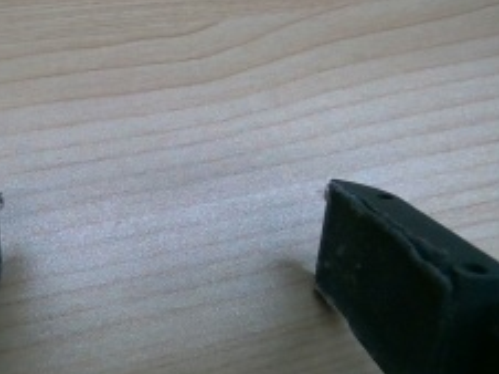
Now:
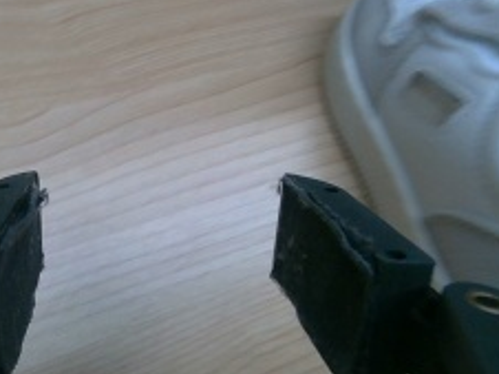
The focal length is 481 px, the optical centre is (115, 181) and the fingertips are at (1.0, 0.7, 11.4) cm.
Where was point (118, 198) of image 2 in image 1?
[317, 135]
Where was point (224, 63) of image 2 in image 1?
out of view
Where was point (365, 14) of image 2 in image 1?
out of view
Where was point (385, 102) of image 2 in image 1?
out of view
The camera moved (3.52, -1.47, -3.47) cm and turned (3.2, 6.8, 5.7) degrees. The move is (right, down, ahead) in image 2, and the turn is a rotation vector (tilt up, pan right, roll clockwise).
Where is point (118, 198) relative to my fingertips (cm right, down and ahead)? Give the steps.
In image 1: (317, 135)
Lens distortion: small
Without the rotation = (317, 135) rotated by (-3.2, -6.8, -5.7) degrees = (248, 147)
Shift in x = 248 − 118 = 130 px
Pixels from centre = 248 − 115 = 133 px
Depth = (focal length × move right − pixels from centre × move ahead) ÷ shift = (481 × 3.52 − 133 × (-3.47)) ÷ 130 = (1693.12 − (-461.51)) ÷ 130 = 2154.63 ÷ 130 = 16.6 cm
Right of the camera = (x − centre x) × depth ÷ focal length = (118 − 115) × 16.6 ÷ 481 = 0.1 cm
Down from the camera = (y − centre y) × depth ÷ focal length = (198 − 181) × 16.6 ÷ 481 = 0.6 cm
From the fingertips = (right, down, depth) − fingertips = (0.1, 0.6, 16.6) − (1.0, 0.7, 11.4) = (-0.9, -0.1, 5.2) cm
Would the fingertips close on that exact spot? no
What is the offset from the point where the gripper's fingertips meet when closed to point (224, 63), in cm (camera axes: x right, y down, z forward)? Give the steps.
In image 1: out of view, so can't triangulate
Depth ≈ 20.4 cm
Right of the camera = (x − centre x) × depth ÷ focal length = (224 − 115) × 20.4 ÷ 481 = 4.6 cm
Down from the camera = (y − centre y) × depth ÷ focal length = (63 − 181) × 20.4 ÷ 481 = -5.0 cm
From the fingertips = (right, down, depth) − fingertips = (4.6, -5.0, 20.4) − (1.0, 0.7, 11.4) = (3.6, -5.7, 9.0) cm
Would the fingertips close on that exact spot? no
